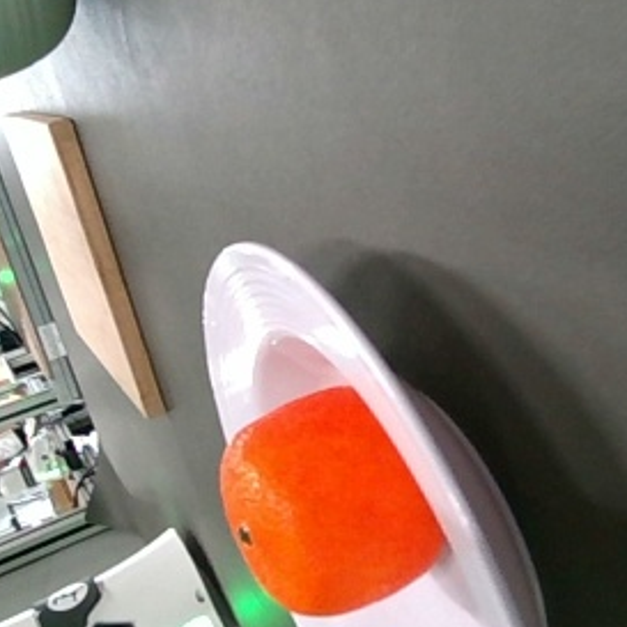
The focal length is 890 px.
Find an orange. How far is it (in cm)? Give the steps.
Pixel: (334, 529)
Edge pixels: (269, 413), (376, 601)
Apparent size = √((376 - 269)² + (601 - 413)²) = 216 px
Real size ≈ 6.4 cm
Distance = focal length × real size / apparent size = 890 × 6.4 / 216 = 26.4 cm
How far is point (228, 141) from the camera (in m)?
0.339
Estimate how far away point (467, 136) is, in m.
0.199
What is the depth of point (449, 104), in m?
0.201
